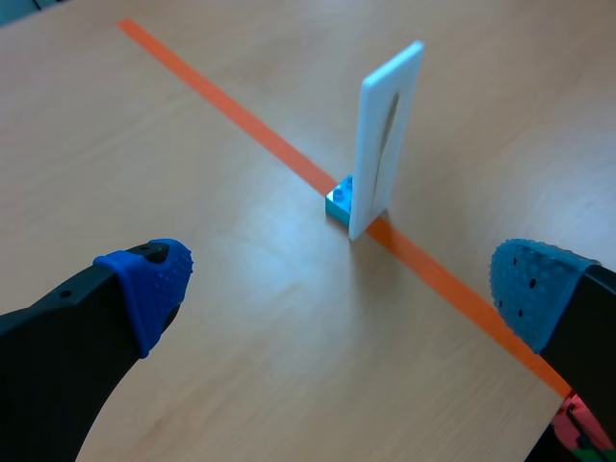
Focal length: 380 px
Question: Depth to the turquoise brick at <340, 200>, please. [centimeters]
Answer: Approximately 30.1 cm

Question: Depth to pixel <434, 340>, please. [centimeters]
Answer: Approximately 26.5 cm

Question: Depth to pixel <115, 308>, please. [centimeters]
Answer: Approximately 8.4 cm

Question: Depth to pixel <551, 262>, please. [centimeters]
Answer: Approximately 8.7 cm

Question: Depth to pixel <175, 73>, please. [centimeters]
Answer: Approximately 40.8 cm

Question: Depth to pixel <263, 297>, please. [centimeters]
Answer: Approximately 28.3 cm

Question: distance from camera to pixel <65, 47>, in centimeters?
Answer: Approximately 43.5 cm

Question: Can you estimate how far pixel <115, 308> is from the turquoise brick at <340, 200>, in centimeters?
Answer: Approximately 23.1 cm

